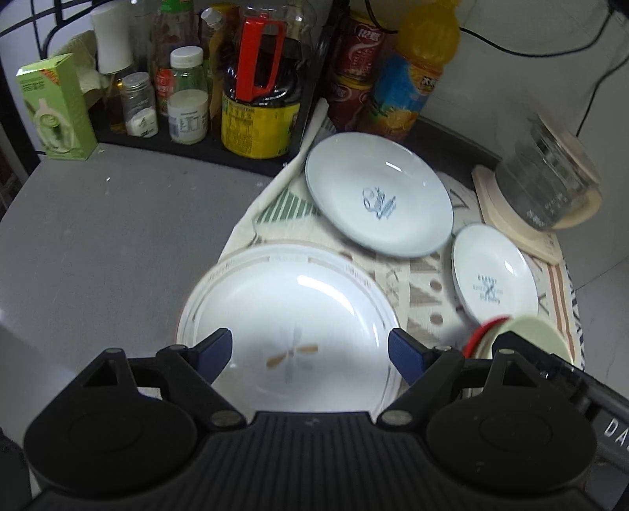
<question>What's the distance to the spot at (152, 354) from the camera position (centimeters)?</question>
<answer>23.3 cm</answer>
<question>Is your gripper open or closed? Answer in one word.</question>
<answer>Open</answer>
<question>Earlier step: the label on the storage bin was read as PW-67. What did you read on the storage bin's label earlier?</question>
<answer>It read PW-67.</answer>
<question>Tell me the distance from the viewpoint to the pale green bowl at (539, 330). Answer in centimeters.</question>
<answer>21.8 cm</answer>
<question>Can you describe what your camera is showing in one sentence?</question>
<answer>My gripper is over a kitchen counter where white dishes lie on a patterned cloth, with bottles, jars and other containers along the back and a small glass-jugged appliance on the right.</answer>
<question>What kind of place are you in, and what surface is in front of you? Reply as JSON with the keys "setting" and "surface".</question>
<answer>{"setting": "kitchen", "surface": "grey counter partly covered by a patterned cloth"}</answer>
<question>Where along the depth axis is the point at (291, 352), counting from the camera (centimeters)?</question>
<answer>25.5 cm</answer>
